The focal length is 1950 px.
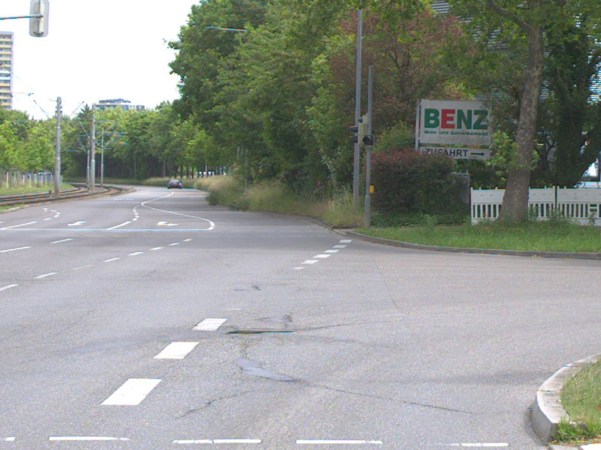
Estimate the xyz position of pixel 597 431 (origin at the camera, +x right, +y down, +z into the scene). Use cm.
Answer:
(169, 117, 1105)

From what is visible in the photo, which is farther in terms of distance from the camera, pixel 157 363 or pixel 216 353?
pixel 216 353

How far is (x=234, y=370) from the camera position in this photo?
15.2 metres

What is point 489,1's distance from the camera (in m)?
48.2

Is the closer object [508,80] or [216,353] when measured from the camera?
[216,353]

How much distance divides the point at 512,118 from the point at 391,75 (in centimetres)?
530

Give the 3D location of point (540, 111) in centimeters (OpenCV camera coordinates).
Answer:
(572, -270, 4641)

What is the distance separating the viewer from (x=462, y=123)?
181ft

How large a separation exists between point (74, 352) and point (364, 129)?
141 ft

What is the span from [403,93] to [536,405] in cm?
4586

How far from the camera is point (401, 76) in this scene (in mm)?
59944

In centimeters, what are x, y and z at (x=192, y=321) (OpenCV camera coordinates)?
(-110, 98, 1997)

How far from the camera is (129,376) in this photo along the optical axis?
47.7 ft

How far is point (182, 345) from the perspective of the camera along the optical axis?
56.2 ft

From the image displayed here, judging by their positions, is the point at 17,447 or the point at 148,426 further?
the point at 148,426

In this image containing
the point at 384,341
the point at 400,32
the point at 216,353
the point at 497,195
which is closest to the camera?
the point at 216,353

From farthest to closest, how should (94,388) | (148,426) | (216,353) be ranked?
(216,353) → (94,388) → (148,426)

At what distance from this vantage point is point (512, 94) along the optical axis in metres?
55.0

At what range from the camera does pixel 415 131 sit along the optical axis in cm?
5573

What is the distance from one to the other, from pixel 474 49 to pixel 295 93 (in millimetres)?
21118

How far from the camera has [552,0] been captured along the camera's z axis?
46.8 metres

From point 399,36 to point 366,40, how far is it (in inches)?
408

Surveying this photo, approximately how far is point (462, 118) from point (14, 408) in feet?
142
